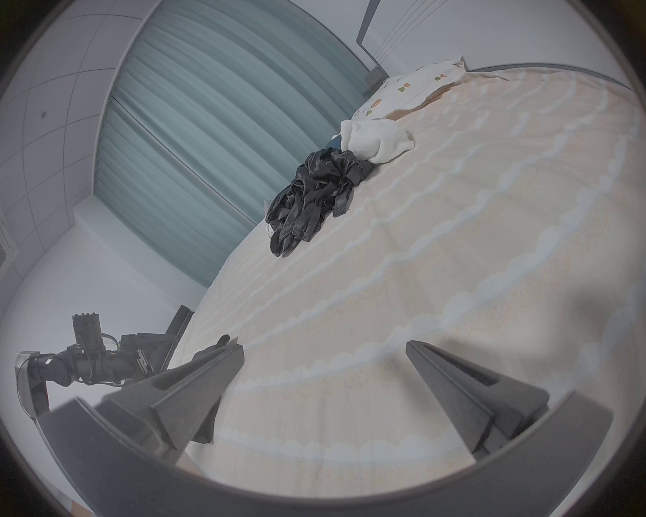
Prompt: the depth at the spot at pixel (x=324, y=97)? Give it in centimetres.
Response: 109.1

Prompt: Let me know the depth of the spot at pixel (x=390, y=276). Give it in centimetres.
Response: 17.1

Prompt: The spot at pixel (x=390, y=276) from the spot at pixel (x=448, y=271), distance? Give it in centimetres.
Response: 5.6

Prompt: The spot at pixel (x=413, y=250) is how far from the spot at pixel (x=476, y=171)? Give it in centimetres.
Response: 12.5

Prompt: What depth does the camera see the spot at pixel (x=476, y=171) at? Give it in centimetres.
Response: 15.4

